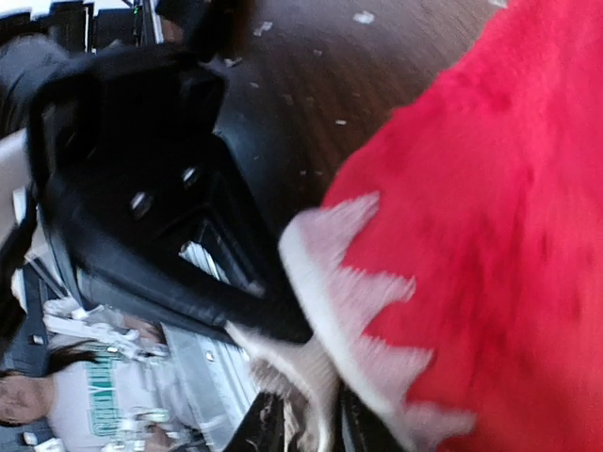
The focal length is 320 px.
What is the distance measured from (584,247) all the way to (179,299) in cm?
9.3

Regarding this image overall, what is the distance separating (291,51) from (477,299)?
0.09 m

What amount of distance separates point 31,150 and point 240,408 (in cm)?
22.4

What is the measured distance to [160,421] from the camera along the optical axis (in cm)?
76.8

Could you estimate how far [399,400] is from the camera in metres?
0.06

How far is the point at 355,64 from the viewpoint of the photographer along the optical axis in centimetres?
7.3

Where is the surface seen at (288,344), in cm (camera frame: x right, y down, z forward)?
(-0.4, 3.2, 8.0)

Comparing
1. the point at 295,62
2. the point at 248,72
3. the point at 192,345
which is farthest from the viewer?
the point at 192,345

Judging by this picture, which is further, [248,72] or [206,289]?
[248,72]

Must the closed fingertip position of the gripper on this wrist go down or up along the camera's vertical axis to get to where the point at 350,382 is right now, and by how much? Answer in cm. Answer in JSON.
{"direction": "up", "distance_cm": 1.7}

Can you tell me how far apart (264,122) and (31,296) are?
3884 millimetres

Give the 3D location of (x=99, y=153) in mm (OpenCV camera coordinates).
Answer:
(-64, -22, 83)

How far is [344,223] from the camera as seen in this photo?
73 mm

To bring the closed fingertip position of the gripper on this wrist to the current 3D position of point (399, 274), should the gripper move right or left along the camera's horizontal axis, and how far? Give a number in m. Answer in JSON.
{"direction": "right", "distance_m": 0.018}

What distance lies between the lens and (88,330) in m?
0.80

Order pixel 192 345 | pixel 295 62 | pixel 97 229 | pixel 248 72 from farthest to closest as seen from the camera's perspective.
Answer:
pixel 192 345, pixel 248 72, pixel 295 62, pixel 97 229

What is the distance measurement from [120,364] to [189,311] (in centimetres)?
102.7

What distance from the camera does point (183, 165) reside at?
100 millimetres

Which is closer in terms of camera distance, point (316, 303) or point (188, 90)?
point (316, 303)

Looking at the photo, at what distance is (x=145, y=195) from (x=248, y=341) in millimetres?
51

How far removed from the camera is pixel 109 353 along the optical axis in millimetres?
845

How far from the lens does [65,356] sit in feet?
2.54

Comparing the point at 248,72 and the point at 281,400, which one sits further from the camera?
the point at 248,72

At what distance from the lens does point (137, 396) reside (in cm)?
79.0

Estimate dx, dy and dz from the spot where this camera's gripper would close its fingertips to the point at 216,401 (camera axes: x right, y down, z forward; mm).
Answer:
(-98, 137, 207)

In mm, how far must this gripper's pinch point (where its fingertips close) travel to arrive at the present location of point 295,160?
76

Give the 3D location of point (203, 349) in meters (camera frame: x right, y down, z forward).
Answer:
(-0.094, 0.117, 0.270)
